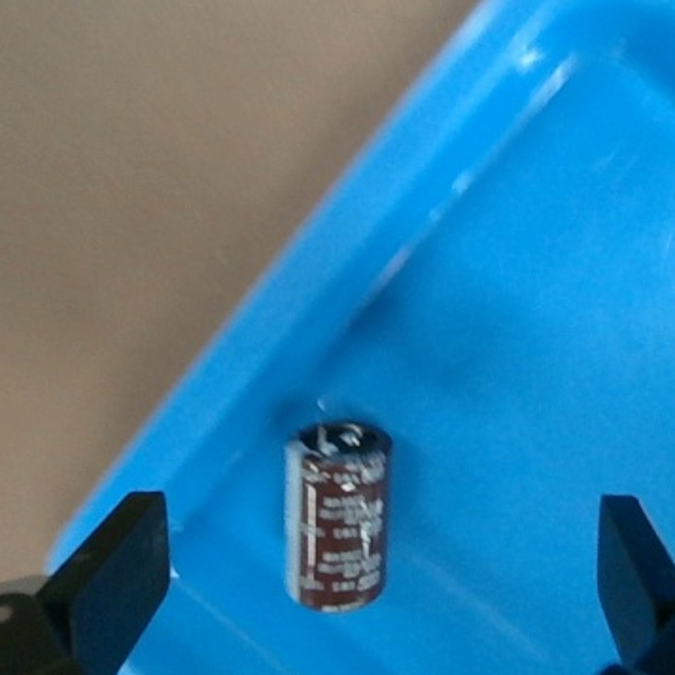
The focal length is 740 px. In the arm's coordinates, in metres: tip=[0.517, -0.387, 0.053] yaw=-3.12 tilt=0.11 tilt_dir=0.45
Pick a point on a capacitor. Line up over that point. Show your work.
Capacitor: at (339, 519)
Going straight down, the gripper lands at: (414, 439)
Gap right in the picture ~ -0.017 m
Gap up in the picture ~ -0.013 m
Picture right, in the arm's axes = (cos(yaw), sin(yaw)) = (cos(-3.12), sin(-3.12)) = (-1.000, -0.022)
Picture up, in the arm's axes = (-sin(yaw), cos(yaw)) = (0.022, -1.000)
Move = gap right * picture right + gap up * picture up = -0.017 * (-1.000, -0.022) + (-0.013) * (0.022, -1.000) = (0.017, 0.013) m
Goal = tip + move = (0.517, -0.387) + (0.017, 0.013) = (0.534, -0.374) m
Distance to move = sqrt(0.017**2 + 0.013**2) = 0.021 m
Lined up before moving (within 0.02 m)? 0.021 >= 0.02, so no
